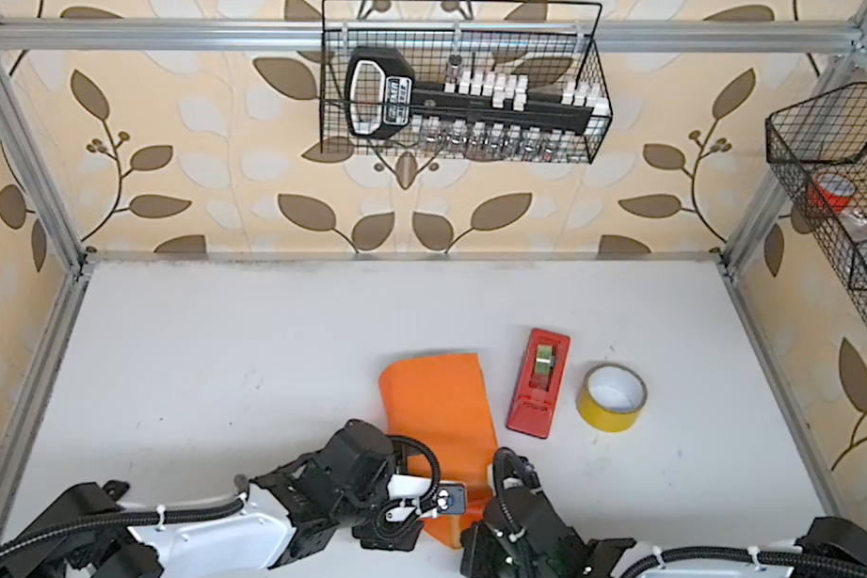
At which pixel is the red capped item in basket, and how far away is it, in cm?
(828, 189), 89.1 cm
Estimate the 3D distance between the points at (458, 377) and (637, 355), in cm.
31.3
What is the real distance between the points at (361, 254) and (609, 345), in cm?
45.7
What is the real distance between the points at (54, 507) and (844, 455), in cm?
104.3
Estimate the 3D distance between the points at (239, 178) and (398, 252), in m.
0.314
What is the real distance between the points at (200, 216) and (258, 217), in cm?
10.0
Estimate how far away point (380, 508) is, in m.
0.766
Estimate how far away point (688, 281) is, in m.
1.208
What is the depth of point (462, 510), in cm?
74.5
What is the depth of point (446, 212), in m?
1.194
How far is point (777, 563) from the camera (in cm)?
50.2
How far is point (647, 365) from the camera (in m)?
1.079
